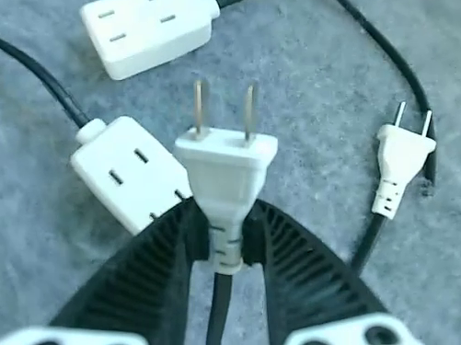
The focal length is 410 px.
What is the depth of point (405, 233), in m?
0.18
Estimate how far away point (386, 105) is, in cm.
19.8
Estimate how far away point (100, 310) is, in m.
0.08
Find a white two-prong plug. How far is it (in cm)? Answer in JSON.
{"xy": [405, 149], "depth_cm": 18.3}
